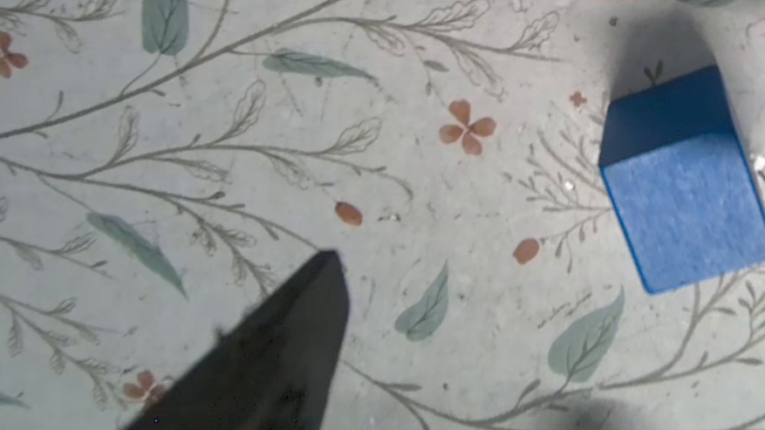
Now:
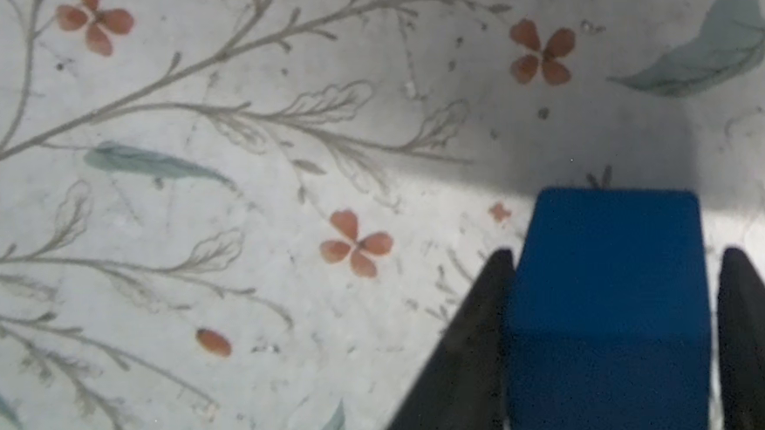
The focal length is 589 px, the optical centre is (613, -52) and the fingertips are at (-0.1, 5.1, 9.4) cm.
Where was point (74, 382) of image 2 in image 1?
[233, 251]
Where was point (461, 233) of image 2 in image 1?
[547, 117]
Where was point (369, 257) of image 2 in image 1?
[476, 138]
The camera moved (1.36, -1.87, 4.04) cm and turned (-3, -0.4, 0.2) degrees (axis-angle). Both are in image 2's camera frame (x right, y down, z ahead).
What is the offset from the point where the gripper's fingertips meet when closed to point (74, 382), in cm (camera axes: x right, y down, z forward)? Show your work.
Match in image 1: (233, 251)
Lens distortion: small
With the camera's turn undone = (233, 251) rotated by (3, 0.4, -0.2) degrees = (249, 213)
Parallax in x = 249 - 74 = 175 px
Pixels from centre = 249 - 613 = -364 px
Depth = (focal length * move right - pixels from centre * move ahead) / parallax = (589 * 1.36 - (-364) * 4.04) / 175 = (801.04 - (-1470.56)) / 175 = 2271.6 / 175 = 13.0 cm
Right of the camera ≈ -12.0 cm
Down from the camera ≈ 9.0 cm
From the fingertips = (right, down, depth) - fingertips = (-12.0, 9.0, 13.0) - (-0.1, 5.1, 9.4) = (-11.9, 3.9, 3.6) cm
Would closing now pinch that exact spot? no
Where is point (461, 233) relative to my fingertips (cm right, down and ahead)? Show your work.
Match in image 1: (547, 117)
Lens distortion: small
With the camera's turn undone = (547, 117) rotated by (3, 0.4, -0.2) degrees = (553, 84)
Parallax in y = 84 - 233 = -149 px
Pixels from centre = 84 - (-52) = 136 px
Depth = (focal length * move down - pixels from centre * move ahead) / parallax = (589 * (-1.87) - 136 * 4.04) / (-149) = (-1101.43 - 549.44) / (-149) = -1650.87 / (-149) = 11.1 cm
Right of the camera ≈ -2.9 cm
Down from the camera ≈ 5.0 cm
From the fingertips = (right, down, depth) - fingertips = (-2.9, 5.0, 11.1) - (-0.1, 5.1, 9.4) = (-2.8, -0.1, 1.7) cm
Would closing now pinch that exact spot? no
